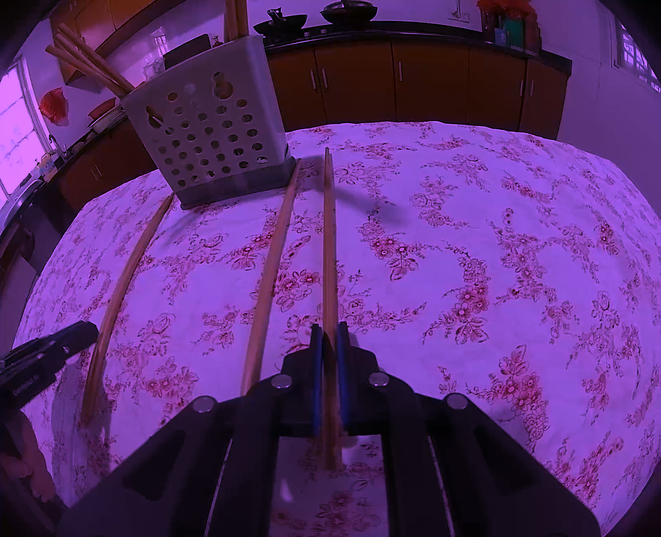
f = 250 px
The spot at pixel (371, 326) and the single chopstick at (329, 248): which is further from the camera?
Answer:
Checking the spot at pixel (371, 326) against the single chopstick at (329, 248), the farther from the camera turns out to be the single chopstick at (329, 248).
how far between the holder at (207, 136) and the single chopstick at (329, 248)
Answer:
A straight line from the holder at (207, 136) to the single chopstick at (329, 248) would be 14.6 cm long.
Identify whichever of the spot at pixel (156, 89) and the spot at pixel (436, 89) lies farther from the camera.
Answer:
As for the spot at pixel (156, 89) and the spot at pixel (436, 89), the farther away is the spot at pixel (436, 89).
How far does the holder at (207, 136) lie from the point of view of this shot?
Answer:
The holder at (207, 136) lies at roughly 18.0 cm from the camera.
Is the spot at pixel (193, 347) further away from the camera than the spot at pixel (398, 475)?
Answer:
yes
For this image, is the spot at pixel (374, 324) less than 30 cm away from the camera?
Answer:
yes
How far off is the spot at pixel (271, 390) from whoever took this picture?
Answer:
From the lens, the spot at pixel (271, 390) is about 7.0 cm away.
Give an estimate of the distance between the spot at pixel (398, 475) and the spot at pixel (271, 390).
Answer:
As the crow flies, the spot at pixel (398, 475) to the spot at pixel (271, 390) is 4.5 cm.
